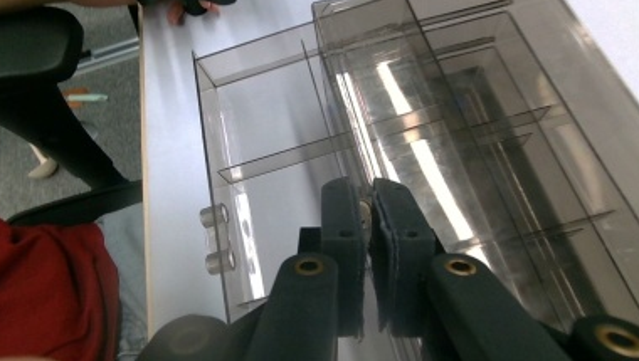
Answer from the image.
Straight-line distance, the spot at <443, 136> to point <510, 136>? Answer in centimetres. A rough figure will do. about 12 centimetres
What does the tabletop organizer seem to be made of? It seems to be made of clear, smoky-tinted plastic.
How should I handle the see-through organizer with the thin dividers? Gently, so the thin walls don't crack.
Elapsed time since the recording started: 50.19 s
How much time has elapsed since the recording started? 50.19 s
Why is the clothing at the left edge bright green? It isn't green; it's red.
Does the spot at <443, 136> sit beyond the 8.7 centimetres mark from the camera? yep
